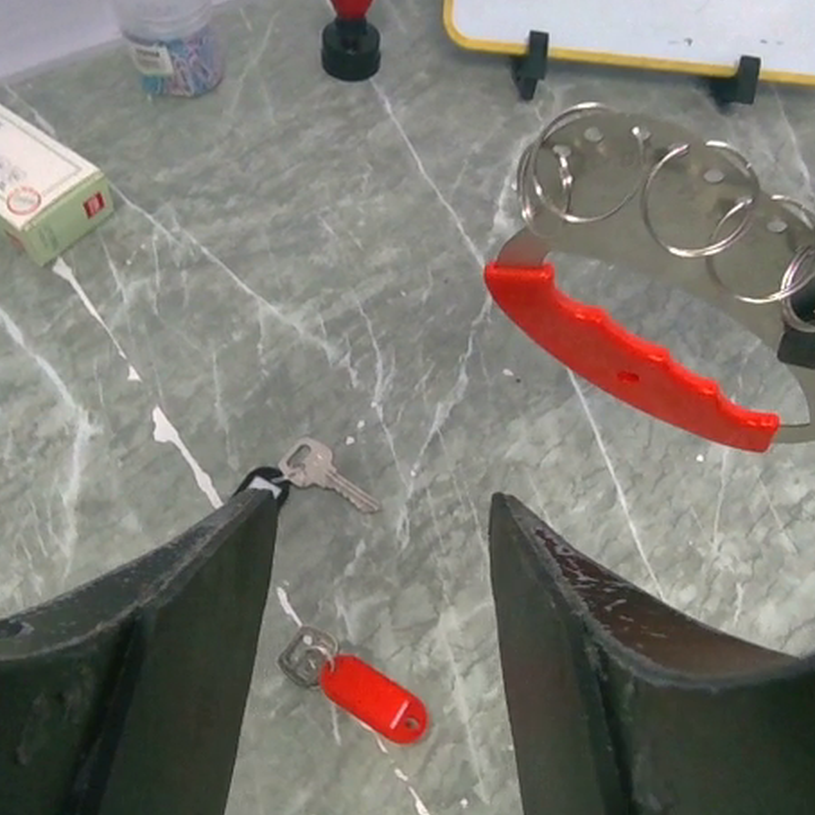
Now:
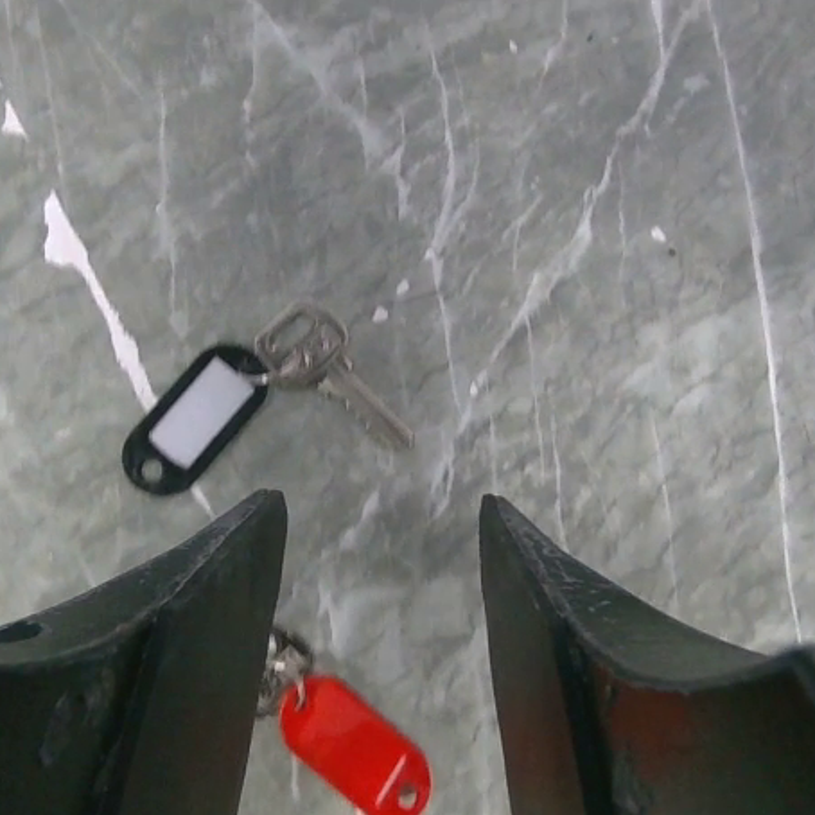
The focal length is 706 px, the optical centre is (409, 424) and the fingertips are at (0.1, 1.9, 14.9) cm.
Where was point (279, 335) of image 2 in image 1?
[292, 459]
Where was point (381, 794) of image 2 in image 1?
[393, 723]
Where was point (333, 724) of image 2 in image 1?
[356, 683]
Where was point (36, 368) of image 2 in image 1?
[153, 498]
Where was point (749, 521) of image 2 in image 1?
[606, 523]
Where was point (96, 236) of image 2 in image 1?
[182, 423]
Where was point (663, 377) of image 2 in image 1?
[529, 448]
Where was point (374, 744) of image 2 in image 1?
[385, 693]
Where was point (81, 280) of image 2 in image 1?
[175, 448]
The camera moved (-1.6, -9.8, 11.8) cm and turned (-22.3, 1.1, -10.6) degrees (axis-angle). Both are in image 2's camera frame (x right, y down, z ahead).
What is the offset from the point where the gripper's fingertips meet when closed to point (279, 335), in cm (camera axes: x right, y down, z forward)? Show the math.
Same point in image 1: (292, 459)
Lens distortion: small
With the camera's turn undone = (292, 459) rotated by (22.3, -1.1, 10.6) degrees = (292, 150)
Shift in y = 150 - 335 = -185 px
Pixels from centre = 150 - 424 = -274 px
Depth = (focal length * move down - pixels from centre * move ahead) / shift = (706 * (-9.8) - (-274) * 11.8) / (-185) = (-6918.8 - (-3233.2)) / (-185) = -3685.6 / (-185) = 19.9 cm
Right of the camera = (x - centre x) * depth / focal length = (279 - 409) * 19.9 / 706 = -3.7 cm
Down from the camera = (y - centre y) * depth / focal length = (335 - 424) * 19.9 / 706 = -2.5 cm
From the fingertips = (right, down, depth) - fingertips = (-3.7, -2.5, 19.9) - (0.1, 1.9, 14.9) = (-3.8, -4.4, 5.0) cm
Is that point where the fingertips would close? no
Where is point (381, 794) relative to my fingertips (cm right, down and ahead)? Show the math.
Same point in image 1: (393, 723)
Lens distortion: small
With the camera's turn undone = (393, 723) rotated by (22.3, -1.1, 10.6) degrees = (355, 425)
Shift in y = 425 - 794 = -369 px
Pixels from centre = 425 - 424 = 1 px
Depth = (focal length * move down - pixels from centre * move ahead) / shift = (706 * (-9.8) - 1 * 11.8) / (-369) = (-6918.8 - 11.8) / (-369) = -6930.6 / (-369) = 18.8 cm
Right of the camera = (x - centre x) * depth / focal length = (381 - 409) * 18.8 / 706 = -0.7 cm
Down from the camera = (y - centre y) * depth / focal length = (794 - 424) * 18.8 / 706 = 9.9 cm
From the fingertips = (right, down, depth) - fingertips = (-0.7, 9.9, 18.8) - (0.1, 1.9, 14.9) = (-0.8, 8.0, 3.9) cm
Is that point where the fingertips would close? no
